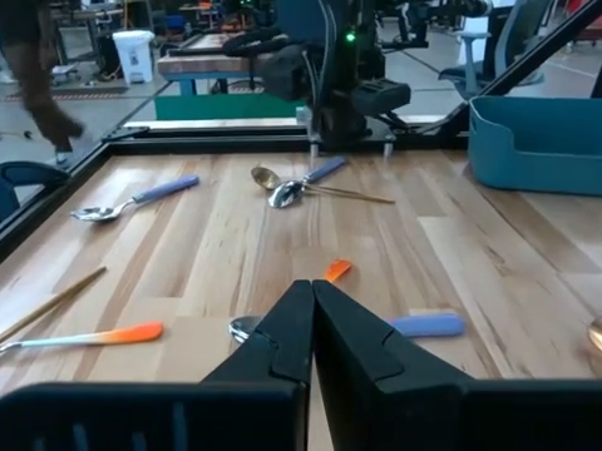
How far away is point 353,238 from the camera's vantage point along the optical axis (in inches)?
16.00

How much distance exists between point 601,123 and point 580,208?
0.163 m

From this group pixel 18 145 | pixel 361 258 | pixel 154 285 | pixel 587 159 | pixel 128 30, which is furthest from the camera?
pixel 128 30

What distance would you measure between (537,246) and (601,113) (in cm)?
27.0

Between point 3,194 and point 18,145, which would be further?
point 18,145

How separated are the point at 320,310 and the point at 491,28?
2.939 meters

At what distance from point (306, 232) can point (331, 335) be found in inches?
13.28

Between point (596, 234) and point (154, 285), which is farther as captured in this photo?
point (596, 234)

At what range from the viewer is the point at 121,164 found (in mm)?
583

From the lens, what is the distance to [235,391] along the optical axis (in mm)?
34

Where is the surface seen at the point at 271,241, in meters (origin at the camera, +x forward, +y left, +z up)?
(0.402, 0.030, -0.016)

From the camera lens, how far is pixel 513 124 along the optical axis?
552 millimetres

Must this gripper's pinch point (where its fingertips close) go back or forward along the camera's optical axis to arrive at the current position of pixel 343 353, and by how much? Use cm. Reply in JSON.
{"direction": "back", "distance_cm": 3.6}

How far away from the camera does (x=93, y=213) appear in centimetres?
43.3

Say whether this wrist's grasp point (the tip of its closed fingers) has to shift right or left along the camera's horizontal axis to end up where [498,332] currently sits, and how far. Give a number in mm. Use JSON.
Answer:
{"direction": "right", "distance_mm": 137}

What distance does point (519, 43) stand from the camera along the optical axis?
2.458 m

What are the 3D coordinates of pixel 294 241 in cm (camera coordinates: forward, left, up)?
(40.2, 0.8, -1.5)

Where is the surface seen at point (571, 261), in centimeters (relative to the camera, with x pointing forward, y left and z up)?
(37.2, -23.8, -3.2)

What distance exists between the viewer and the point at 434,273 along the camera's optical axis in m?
0.357

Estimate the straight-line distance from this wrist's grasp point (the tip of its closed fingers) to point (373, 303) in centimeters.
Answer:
22.3

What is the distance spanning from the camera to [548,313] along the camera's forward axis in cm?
31.4

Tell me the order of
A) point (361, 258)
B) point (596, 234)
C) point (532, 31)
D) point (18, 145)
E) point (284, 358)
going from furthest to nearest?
1. point (18, 145)
2. point (532, 31)
3. point (596, 234)
4. point (361, 258)
5. point (284, 358)

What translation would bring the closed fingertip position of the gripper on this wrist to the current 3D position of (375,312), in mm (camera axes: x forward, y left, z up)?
(204, -53, -47)

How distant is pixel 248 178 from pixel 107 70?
202.47 inches

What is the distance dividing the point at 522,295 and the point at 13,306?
41.2 centimetres

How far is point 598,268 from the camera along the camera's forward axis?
1.190ft
